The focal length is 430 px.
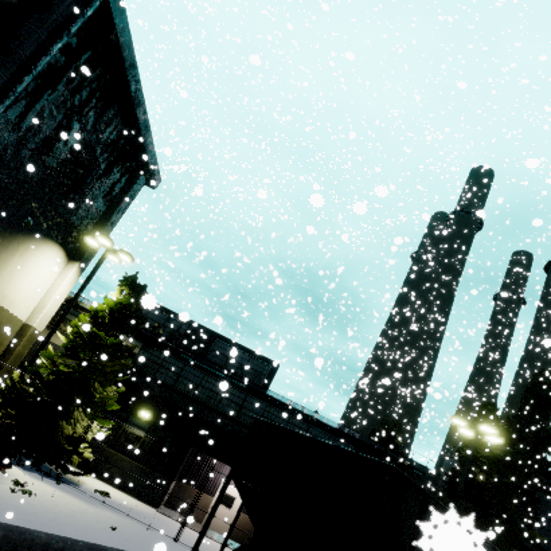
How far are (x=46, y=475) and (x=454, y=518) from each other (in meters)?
18.5

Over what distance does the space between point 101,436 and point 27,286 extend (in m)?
14.3

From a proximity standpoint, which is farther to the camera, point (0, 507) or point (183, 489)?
point (183, 489)

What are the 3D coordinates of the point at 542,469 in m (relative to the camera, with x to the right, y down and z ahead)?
(18.84, 13.87, 29.18)

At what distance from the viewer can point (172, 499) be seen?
22.4m

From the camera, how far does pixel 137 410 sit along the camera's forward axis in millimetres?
22294

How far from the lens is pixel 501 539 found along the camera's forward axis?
27047 mm

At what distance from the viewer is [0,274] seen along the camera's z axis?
56.6 feet

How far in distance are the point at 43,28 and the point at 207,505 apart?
22.0 meters

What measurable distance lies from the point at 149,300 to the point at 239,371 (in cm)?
2312

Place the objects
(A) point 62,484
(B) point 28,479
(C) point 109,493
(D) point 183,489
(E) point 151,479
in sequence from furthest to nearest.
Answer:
(D) point 183,489 → (E) point 151,479 → (C) point 109,493 → (A) point 62,484 → (B) point 28,479

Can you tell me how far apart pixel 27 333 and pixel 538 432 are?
3421 cm

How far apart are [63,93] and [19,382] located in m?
11.7

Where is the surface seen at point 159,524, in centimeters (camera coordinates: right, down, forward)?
(-506, 1088, 1741)

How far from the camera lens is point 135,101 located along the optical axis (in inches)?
775

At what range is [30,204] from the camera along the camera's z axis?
17357 mm

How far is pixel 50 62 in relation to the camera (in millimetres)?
15531

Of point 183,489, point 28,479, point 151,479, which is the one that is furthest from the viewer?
point 183,489

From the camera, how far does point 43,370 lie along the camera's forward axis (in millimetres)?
18935

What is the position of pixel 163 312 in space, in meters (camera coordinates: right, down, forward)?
(-7.35, 2.60, 27.86)

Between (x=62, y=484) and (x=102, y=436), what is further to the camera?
(x=62, y=484)

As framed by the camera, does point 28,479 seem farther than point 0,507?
Yes

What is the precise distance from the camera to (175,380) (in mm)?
23321
